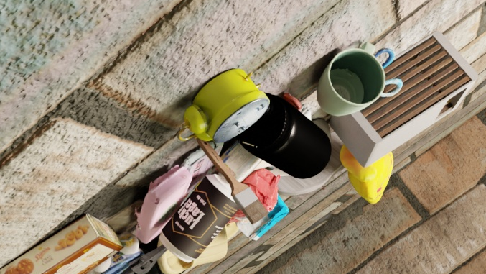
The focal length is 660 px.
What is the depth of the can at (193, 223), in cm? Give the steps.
Edges: (227, 181), (168, 249)
Physical span across the view ≈ 13.7 cm
Span in the image = sqrt((227 - 168)^2 + (249 - 181)^2) = 90 px
Distance from the camera = focal length * physical span / span in the image = 660 * 13.7 / 90 = 100.5 cm
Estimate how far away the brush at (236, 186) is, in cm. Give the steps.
Edges: (198, 138), (257, 222)
Physical span across the view ≈ 13.6 cm
Span in the image = sqrt((257 - 198)^2 + (222 - 138)^2) = 103 px
Distance from the camera = focal length * physical span / span in the image = 660 * 13.6 / 103 = 87.1 cm
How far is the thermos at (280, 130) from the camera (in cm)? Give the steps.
Edges: (257, 120), (324, 168)
Physical span across the view ≈ 11.6 cm
Span in the image = sqrt((324 - 257)^2 + (168 - 120)^2) = 82 px
Distance from the camera = focal length * physical span / span in the image = 660 * 11.6 / 82 = 93.4 cm
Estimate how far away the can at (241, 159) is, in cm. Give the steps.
Edges: (233, 144), (253, 171)
Physical span across the view ≈ 5.2 cm
Span in the image = sqrt((253 - 233)^2 + (171 - 144)^2) = 34 px
Distance from the camera = focal length * physical span / span in the image = 660 * 5.2 / 34 = 100.9 cm
